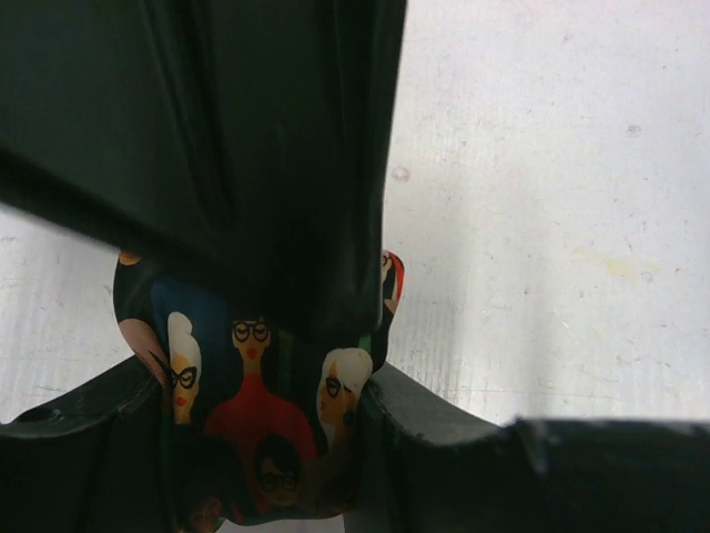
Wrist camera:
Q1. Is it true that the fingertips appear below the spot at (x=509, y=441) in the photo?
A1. No.

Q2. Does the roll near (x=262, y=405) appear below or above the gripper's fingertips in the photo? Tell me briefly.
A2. In the photo, the roll near (x=262, y=405) is below the gripper's fingertips.

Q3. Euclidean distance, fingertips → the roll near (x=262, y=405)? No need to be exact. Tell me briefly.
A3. Approximately 59 millimetres.

